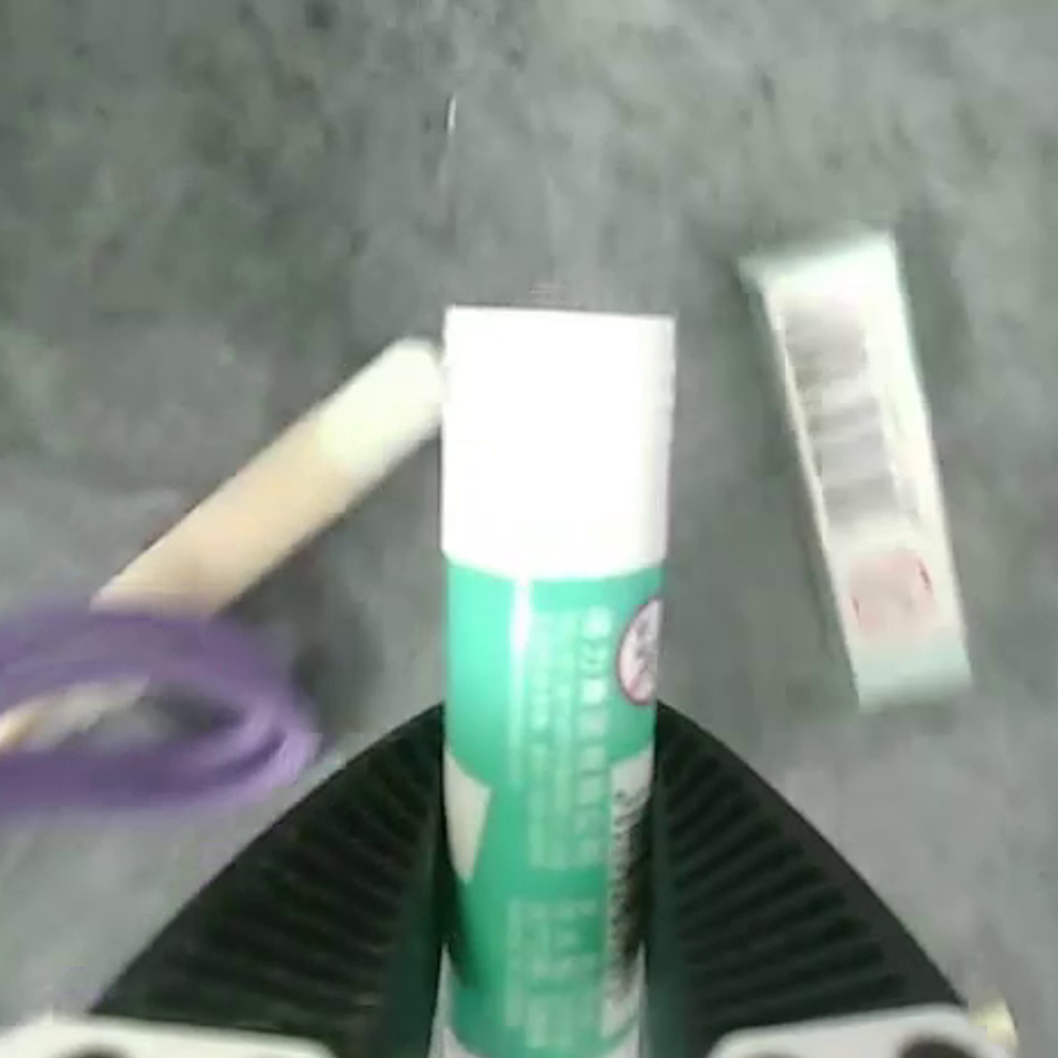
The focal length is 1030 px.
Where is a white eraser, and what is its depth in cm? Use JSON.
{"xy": [859, 493], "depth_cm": 12.9}
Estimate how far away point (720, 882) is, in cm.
9.7
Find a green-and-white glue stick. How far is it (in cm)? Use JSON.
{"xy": [553, 619], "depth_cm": 9.8}
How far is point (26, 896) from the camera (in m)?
0.165
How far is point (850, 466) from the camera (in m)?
0.128
